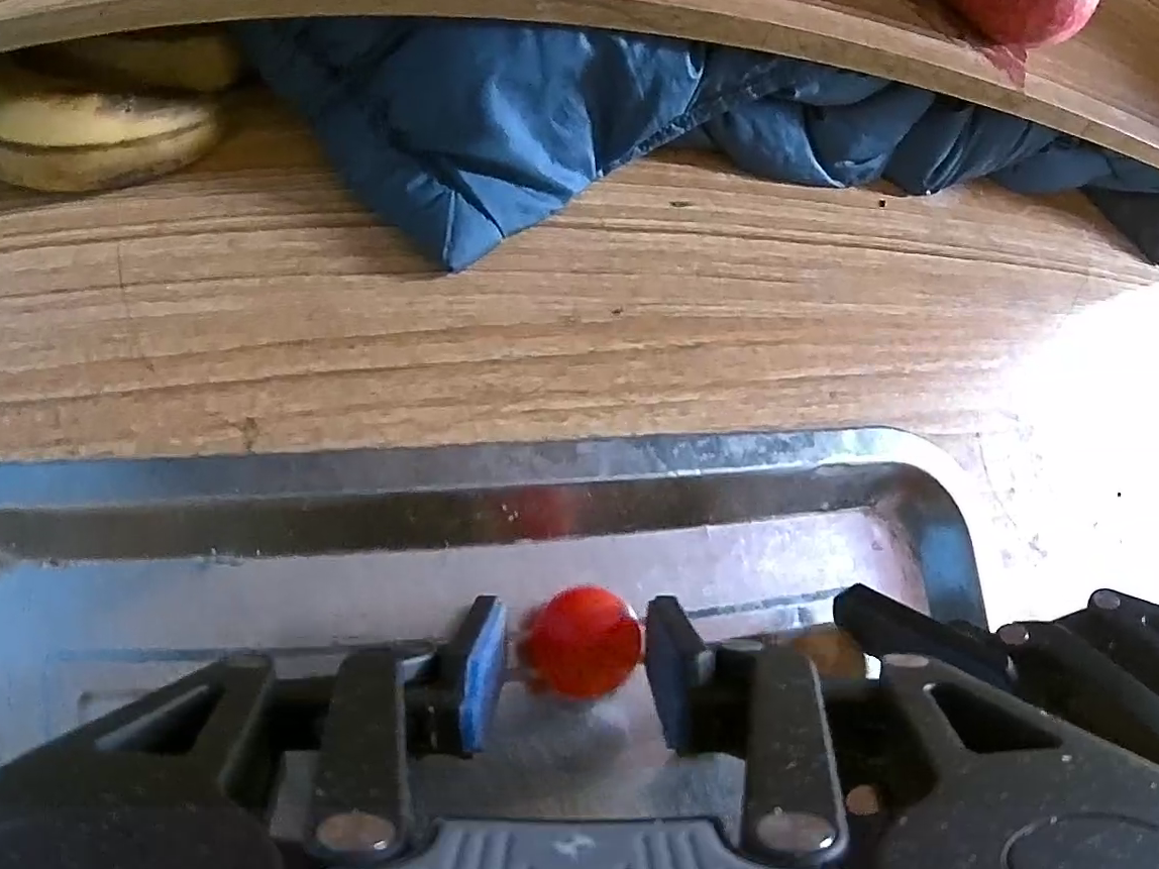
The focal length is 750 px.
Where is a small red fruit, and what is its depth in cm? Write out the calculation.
Position in the image: (582, 639)
Endpoints: (554, 595), (607, 695)
Apparent size = sqrt((607 - 554)**2 + (695 - 595)**2) = 113 px
True size ~ 2.6 cm
Depth = focal length * true size / apparent size = 750 * 2.6 / 113 = 17.3 cm
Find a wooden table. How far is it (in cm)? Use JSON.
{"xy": [1103, 379], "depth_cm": 25.9}
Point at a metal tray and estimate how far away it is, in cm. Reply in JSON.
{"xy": [407, 486], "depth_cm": 16.4}
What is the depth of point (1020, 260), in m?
0.27
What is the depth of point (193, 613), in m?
0.15
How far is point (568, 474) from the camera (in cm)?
17.5
